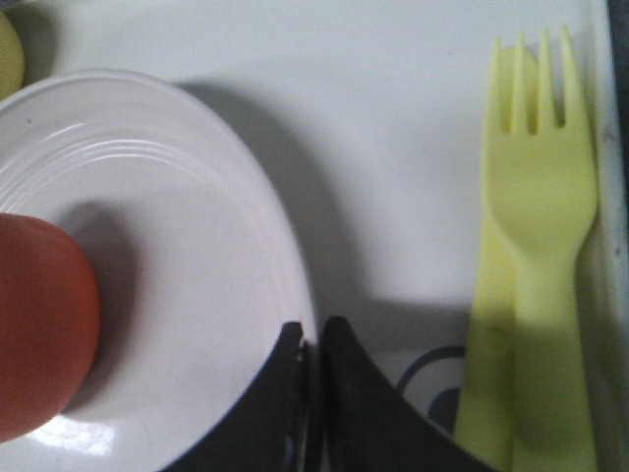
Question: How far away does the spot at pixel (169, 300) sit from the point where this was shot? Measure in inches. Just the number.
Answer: 6

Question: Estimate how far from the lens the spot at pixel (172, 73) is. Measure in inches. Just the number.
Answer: 8

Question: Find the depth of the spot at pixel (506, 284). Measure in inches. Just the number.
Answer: 4

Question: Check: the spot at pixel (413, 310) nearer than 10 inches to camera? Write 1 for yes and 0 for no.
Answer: 1

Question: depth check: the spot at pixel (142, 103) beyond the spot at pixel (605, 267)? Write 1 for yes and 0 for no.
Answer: 1

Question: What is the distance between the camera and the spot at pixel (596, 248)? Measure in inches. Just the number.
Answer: 4

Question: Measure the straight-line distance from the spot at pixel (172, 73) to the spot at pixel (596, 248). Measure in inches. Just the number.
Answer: 6

